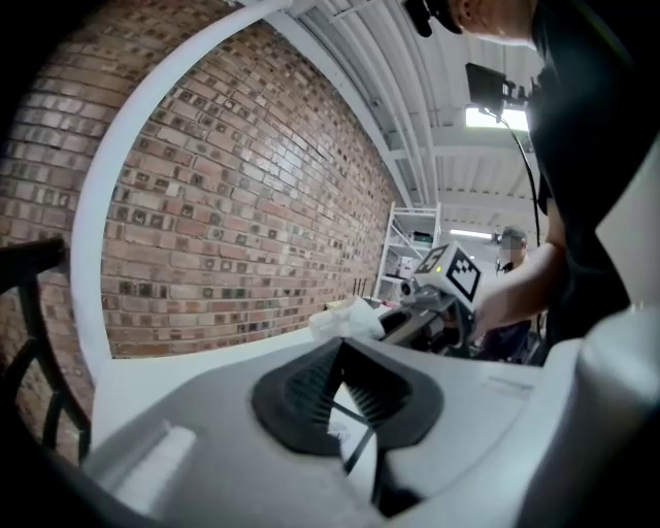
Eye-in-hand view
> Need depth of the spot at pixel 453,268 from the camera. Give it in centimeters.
15.4
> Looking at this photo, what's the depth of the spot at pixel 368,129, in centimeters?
121.8
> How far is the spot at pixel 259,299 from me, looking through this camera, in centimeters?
73.0
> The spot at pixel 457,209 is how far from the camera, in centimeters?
272.8
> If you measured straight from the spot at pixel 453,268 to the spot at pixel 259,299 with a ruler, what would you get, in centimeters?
79.0
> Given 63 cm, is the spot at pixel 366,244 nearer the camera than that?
No
